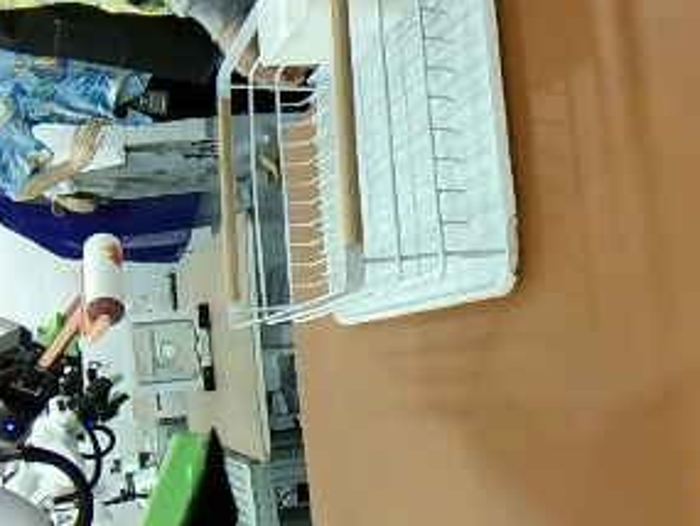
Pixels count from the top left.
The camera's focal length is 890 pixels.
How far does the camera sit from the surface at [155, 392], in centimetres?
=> 229.9 centimetres.
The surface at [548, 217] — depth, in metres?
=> 0.670 metres.
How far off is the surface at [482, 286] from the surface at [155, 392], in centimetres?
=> 169.4 centimetres.
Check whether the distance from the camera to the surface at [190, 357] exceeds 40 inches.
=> Yes.
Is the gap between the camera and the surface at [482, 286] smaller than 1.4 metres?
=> Yes.
